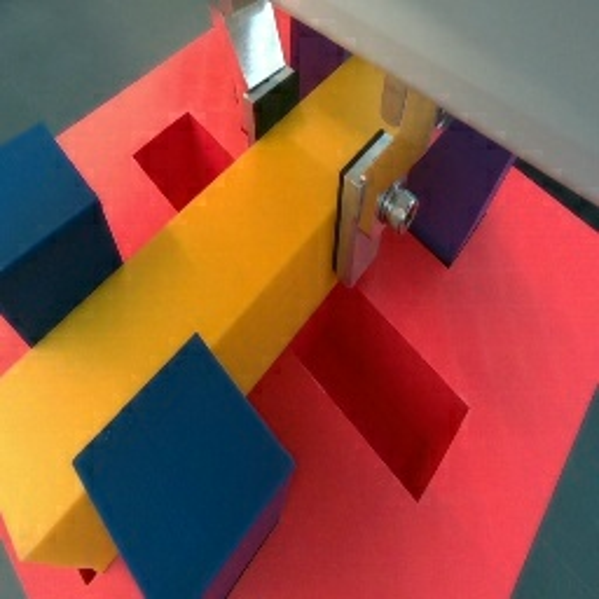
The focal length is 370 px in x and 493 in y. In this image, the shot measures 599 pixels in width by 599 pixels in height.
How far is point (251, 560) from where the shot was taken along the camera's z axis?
0.362 ft

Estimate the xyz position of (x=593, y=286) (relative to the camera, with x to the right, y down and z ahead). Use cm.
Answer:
(12.9, -0.4, 15.6)

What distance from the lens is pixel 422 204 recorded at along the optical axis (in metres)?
0.150

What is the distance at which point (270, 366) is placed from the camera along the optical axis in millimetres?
135

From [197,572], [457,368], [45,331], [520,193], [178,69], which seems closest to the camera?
[197,572]

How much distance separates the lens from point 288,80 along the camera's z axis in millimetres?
131

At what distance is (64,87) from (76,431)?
25.3cm

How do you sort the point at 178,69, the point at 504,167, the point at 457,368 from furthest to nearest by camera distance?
the point at 178,69
the point at 457,368
the point at 504,167

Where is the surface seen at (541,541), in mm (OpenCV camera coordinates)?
(117, 85, 170)

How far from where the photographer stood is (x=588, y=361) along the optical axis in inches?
5.60

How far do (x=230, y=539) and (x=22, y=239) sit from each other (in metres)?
0.070

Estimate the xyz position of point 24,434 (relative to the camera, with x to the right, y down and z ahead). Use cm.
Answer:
(-6.3, 2.4, 8.5)

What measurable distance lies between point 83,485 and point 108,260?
45 mm

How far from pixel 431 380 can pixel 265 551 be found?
0.256ft

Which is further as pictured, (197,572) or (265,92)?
(265,92)

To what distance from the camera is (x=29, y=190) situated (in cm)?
9.1

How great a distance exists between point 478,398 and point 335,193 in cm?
7.9

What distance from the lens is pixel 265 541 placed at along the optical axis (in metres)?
0.114

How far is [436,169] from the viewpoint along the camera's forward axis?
137 millimetres

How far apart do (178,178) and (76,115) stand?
11.3cm

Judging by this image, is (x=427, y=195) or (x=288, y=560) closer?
(x=288, y=560)

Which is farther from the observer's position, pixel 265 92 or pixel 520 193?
pixel 520 193

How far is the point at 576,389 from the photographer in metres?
0.138
